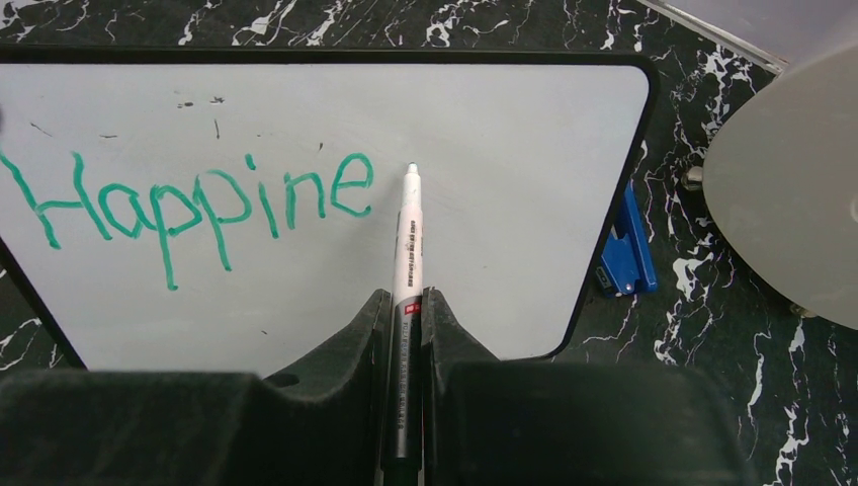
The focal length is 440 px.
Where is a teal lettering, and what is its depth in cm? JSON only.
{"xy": [352, 157], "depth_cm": 19.3}
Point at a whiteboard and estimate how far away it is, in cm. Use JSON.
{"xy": [194, 273], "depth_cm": 21.6}
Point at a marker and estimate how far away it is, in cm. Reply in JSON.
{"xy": [403, 420], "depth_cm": 10.4}
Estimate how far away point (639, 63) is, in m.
0.197
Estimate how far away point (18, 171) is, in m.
0.172
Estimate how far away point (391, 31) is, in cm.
40.6
